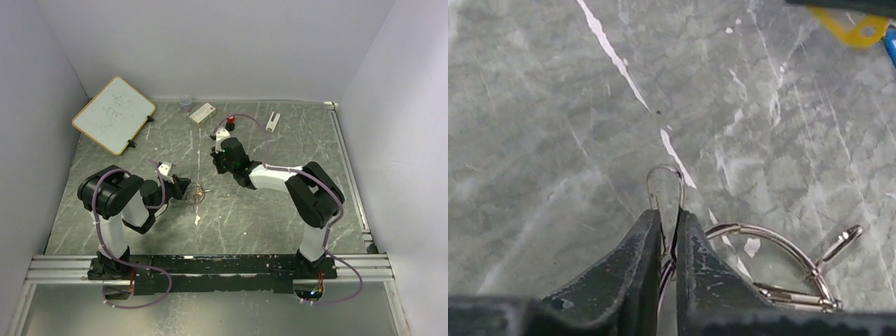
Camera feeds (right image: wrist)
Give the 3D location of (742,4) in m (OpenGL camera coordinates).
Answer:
(0.040, 0.094, -0.260)

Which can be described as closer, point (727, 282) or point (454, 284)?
point (727, 282)

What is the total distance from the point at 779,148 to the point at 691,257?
125 mm

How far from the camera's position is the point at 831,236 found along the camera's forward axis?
0.201 metres

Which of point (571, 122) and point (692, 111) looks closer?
point (571, 122)

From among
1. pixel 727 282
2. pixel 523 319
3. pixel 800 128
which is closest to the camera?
pixel 523 319

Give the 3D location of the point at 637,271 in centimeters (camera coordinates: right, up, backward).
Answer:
(-0.7, -2.2, -9.7)

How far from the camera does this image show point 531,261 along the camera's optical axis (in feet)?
0.527

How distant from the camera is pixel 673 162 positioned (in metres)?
0.196

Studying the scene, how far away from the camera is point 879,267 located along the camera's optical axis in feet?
0.656

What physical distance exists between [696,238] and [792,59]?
16.3 cm

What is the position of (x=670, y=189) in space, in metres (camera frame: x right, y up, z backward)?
(-0.001, -0.009, -0.189)

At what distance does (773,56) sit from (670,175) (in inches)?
3.93

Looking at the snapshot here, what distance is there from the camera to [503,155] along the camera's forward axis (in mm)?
176

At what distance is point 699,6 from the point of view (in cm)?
24.8

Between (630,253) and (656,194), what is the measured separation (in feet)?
0.254

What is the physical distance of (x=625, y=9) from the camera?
23.1 cm

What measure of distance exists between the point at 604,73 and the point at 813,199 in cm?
11.1

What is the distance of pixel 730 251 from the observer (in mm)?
183

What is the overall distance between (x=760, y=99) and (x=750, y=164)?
40 mm

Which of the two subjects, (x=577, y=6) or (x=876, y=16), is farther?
(x=577, y=6)

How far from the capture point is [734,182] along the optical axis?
0.656ft

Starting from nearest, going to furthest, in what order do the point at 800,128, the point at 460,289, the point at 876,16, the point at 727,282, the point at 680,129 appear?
the point at 727,282, the point at 460,289, the point at 876,16, the point at 680,129, the point at 800,128
